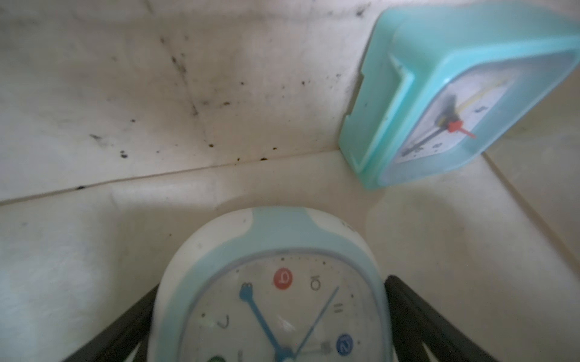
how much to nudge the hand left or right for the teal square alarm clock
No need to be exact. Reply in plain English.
The left-right offset of the teal square alarm clock with respect to the end effector is 0.06 m right.
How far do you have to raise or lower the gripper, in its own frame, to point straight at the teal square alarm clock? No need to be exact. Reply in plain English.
The vertical component of the teal square alarm clock's offset from the gripper axis, in the wrist image, is 0.09 m up.
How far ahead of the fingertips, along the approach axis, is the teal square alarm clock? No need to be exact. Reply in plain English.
In the gripper's forward direction, the gap from the tips to the teal square alarm clock measures 0.01 m.
